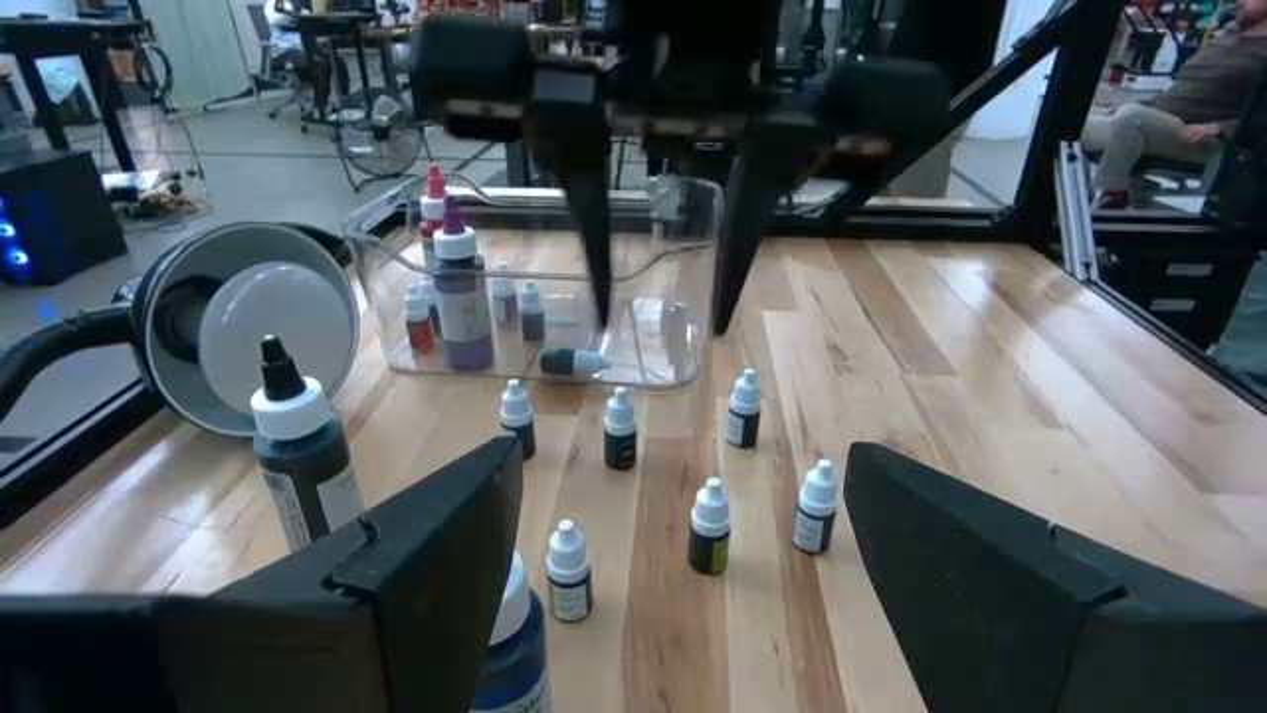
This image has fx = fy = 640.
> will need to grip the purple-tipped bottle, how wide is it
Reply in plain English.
About 0.032 m.
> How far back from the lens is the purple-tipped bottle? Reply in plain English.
Around 0.431 m.
